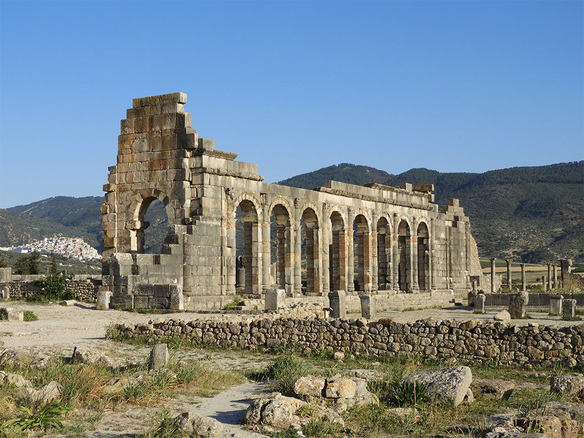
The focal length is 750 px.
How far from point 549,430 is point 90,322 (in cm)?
1393

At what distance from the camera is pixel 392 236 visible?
1500 inches

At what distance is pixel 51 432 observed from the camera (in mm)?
8352

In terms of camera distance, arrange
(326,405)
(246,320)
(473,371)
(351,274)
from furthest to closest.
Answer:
(351,274)
(246,320)
(473,371)
(326,405)

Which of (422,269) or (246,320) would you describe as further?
(422,269)

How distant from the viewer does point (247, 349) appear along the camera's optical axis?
1440cm

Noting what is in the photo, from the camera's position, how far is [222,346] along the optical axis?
47.8 ft

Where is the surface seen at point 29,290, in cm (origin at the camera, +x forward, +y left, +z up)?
(2909, 1020, -276)

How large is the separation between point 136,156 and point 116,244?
3341 mm

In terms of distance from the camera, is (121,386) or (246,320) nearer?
(121,386)

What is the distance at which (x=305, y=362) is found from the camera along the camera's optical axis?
1242cm

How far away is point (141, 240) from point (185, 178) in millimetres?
4037

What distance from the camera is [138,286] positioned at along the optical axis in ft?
74.4

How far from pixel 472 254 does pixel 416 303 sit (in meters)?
19.2

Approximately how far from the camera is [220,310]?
22312 millimetres

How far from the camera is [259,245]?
28172 mm

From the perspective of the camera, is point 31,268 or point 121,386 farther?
point 31,268

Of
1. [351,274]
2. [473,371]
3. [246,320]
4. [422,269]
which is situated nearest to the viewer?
[473,371]

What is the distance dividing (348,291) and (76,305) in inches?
522

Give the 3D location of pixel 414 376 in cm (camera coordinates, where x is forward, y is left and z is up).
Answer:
(994, -163, -209)

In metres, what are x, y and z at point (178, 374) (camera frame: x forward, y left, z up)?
(10.82, 1.64, -2.25)

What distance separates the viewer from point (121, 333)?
51.1 feet

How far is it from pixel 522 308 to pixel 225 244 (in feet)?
33.6
